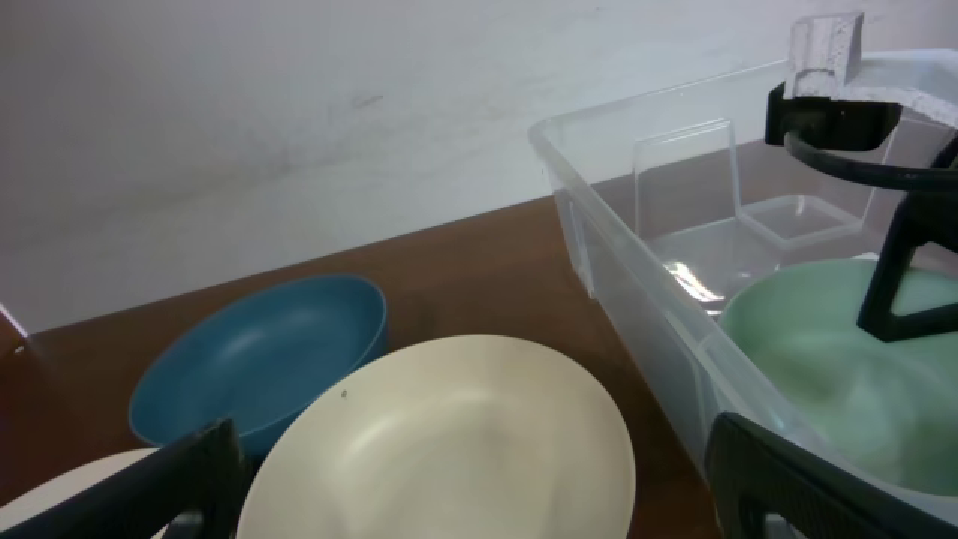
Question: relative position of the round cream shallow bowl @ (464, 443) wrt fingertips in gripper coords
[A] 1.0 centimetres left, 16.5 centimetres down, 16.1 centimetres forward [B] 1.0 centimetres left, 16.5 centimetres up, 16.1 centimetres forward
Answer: A

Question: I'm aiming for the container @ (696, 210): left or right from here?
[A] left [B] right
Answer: B

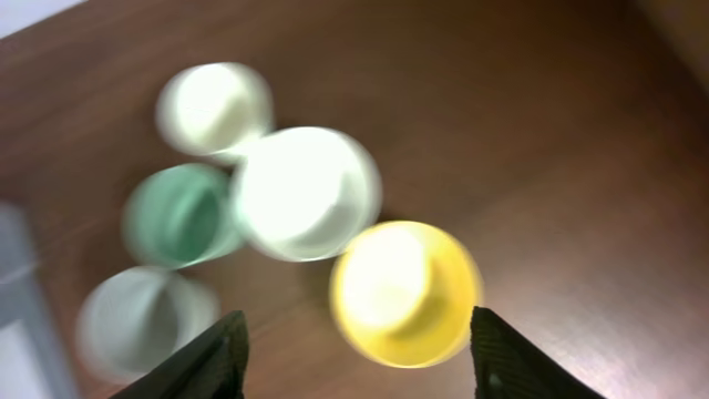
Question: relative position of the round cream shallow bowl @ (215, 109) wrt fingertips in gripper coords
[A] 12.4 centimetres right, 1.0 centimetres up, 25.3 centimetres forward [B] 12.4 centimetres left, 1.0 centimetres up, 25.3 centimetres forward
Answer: B

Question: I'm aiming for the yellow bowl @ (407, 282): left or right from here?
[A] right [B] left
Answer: A

